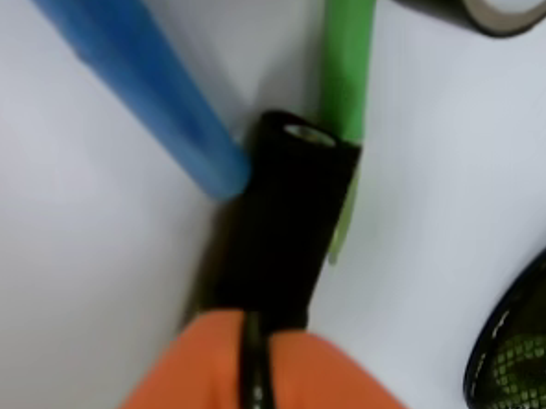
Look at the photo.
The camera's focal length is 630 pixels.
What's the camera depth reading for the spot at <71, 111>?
3.4 inches.
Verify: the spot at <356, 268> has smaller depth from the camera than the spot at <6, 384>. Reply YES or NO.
NO.
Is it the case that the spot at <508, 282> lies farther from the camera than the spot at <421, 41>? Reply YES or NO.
YES.
